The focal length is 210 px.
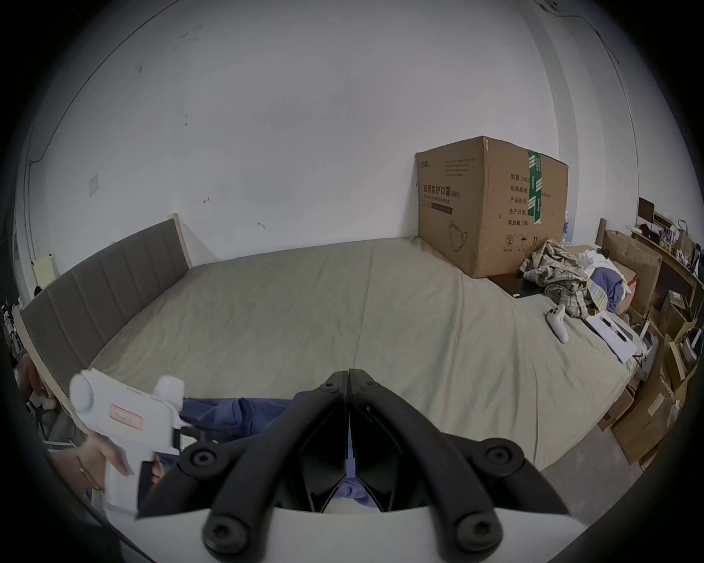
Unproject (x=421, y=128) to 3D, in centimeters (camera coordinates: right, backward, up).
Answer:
(38.7, -91.3, 85.0)

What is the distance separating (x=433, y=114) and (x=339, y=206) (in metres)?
0.780

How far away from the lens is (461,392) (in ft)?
0.997

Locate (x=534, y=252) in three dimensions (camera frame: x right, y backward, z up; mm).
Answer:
(729, -621, 119)

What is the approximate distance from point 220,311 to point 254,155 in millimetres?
850

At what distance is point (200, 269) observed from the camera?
104.6 centimetres

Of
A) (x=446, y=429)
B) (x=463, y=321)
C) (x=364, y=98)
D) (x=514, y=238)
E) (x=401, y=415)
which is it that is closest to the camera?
(x=401, y=415)

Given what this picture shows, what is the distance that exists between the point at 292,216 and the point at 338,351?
2.943ft

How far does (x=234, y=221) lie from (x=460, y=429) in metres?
1.331

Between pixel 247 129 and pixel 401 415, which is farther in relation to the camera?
pixel 247 129

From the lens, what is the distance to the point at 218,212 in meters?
1.032

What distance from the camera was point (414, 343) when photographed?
42.8cm

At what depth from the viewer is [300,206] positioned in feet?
3.539

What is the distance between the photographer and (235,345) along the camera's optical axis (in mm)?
458

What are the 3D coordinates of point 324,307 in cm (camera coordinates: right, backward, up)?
(-7.8, -58.6, -7.3)

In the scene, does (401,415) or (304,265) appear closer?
(401,415)

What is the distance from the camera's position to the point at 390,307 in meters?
0.560

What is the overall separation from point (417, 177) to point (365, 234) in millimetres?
454

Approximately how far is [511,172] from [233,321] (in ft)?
3.313

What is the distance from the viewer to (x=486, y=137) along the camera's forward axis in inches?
17.97

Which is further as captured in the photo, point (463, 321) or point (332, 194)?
point (332, 194)

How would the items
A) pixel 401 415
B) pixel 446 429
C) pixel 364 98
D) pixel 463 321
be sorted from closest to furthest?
pixel 401 415 < pixel 446 429 < pixel 463 321 < pixel 364 98

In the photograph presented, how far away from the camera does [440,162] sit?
761 millimetres
